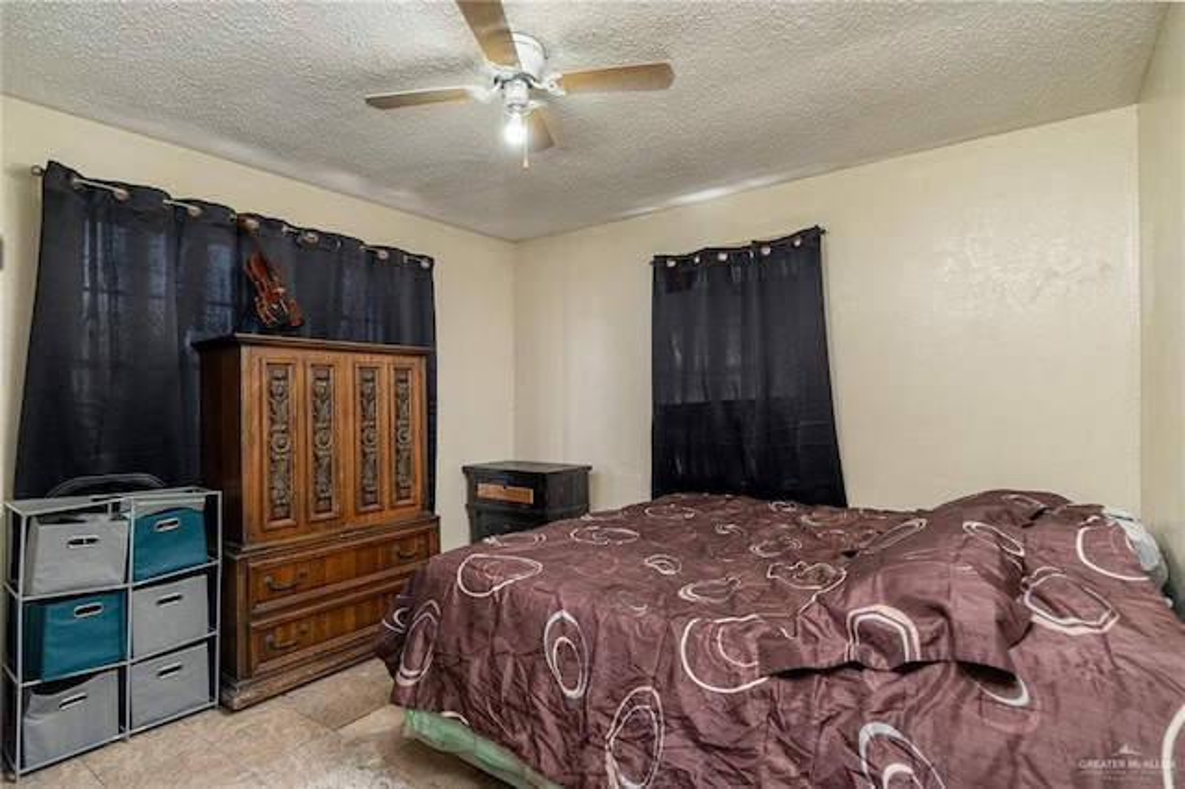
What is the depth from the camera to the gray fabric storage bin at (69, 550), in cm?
210.2
